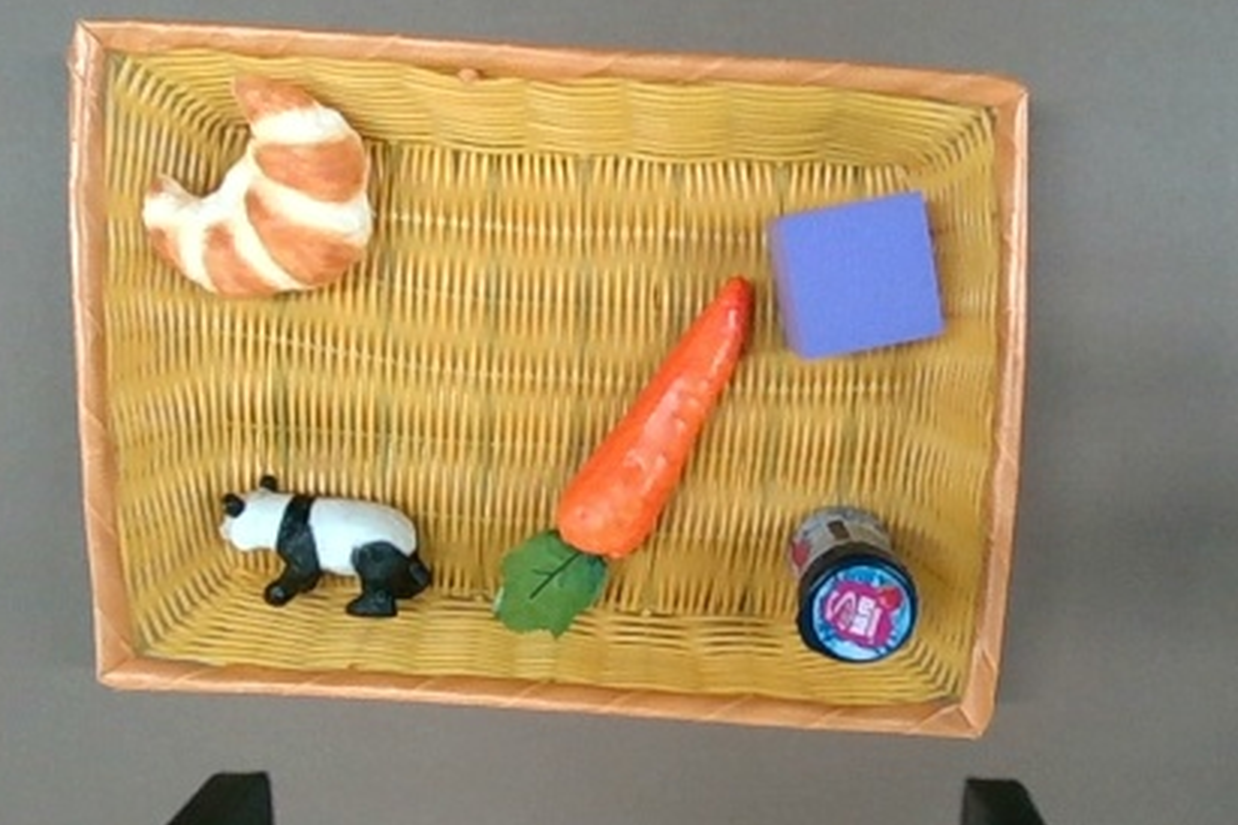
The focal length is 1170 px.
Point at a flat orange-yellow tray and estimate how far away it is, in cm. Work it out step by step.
Position in the image: (546, 58)
Edge pixels: (76, 351), (1026, 408)
Apparent span = sqrt((1026 - 76)**2 + (408 - 351)**2) = 952 px
Actual span ~ 40.1 cm
Depth = focal length * actual span / apparent span = 1170 * 40.1 / 952 = 49.3 cm
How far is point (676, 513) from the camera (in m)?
0.556
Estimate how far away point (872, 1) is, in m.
0.535
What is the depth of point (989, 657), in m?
0.504
